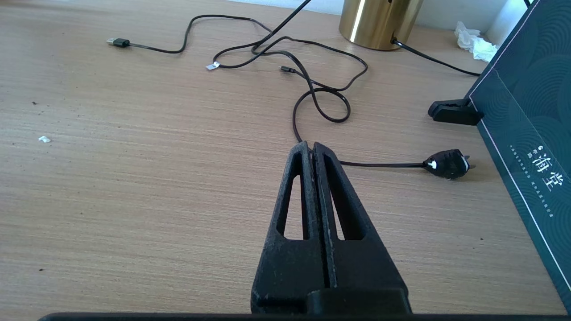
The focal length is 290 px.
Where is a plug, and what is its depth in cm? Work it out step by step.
Position in the image: (447, 164)
Opposite edges: (444, 150), (452, 179)
Size in the image = √((452 - 444)² + (179 - 150)²) = 30 px
Physical size ≈ 3.1 cm
Depth = focal length × physical size / size in the image = 290 × 3.1 / 30 = 30.0 cm
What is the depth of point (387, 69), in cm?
43.5
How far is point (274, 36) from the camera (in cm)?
46.9
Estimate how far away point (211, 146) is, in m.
0.31
